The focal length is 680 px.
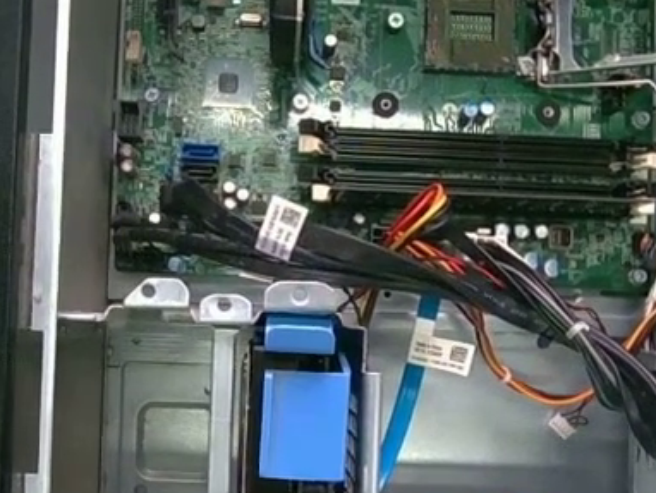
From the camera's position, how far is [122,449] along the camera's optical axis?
0.30 meters

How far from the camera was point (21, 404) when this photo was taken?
5.66 inches

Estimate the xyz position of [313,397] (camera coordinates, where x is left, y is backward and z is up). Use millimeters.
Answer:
(4, -163, -37)

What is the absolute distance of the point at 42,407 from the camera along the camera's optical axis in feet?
0.48

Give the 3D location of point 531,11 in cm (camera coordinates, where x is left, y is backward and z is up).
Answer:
(-9.3, -32.9, 10.7)

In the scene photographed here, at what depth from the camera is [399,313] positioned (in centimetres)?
32.1

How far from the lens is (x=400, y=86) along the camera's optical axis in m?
0.32

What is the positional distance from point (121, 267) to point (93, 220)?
4.3cm

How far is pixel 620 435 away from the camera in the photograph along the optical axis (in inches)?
12.88

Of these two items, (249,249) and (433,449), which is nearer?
(249,249)

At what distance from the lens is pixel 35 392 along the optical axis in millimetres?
146

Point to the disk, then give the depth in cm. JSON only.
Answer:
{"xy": [301, 425], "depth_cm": 16.1}

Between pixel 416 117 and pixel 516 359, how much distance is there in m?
0.12

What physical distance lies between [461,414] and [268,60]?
187mm

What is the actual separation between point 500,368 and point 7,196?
225 millimetres

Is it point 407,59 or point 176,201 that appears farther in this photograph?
point 407,59

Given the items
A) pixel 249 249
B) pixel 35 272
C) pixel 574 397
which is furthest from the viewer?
pixel 574 397

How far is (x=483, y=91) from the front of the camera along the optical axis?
32.4cm
